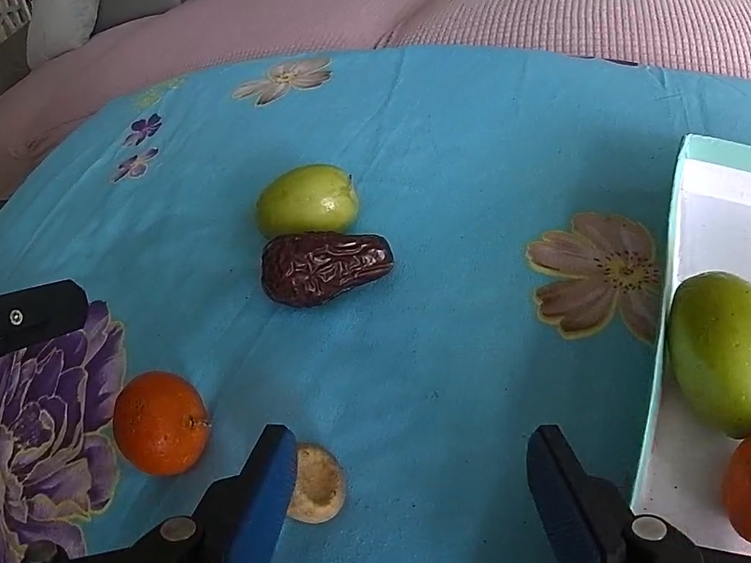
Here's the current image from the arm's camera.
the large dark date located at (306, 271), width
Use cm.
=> 2.9 centimeters
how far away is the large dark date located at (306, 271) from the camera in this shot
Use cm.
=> 19.1 centimeters
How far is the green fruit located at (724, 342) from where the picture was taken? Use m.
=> 0.118 meters
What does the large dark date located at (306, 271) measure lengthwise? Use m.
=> 0.054 meters
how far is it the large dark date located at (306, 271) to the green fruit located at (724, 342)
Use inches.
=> 6.0 inches
